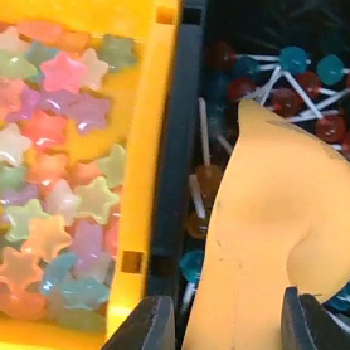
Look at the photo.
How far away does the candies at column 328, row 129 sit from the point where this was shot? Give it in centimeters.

22.0cm

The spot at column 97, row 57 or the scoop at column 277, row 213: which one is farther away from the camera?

the spot at column 97, row 57

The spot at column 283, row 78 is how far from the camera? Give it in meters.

0.226m

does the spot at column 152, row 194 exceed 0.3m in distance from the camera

no

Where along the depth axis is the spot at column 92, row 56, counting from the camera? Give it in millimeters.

240mm

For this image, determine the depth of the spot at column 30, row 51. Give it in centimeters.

24.1cm

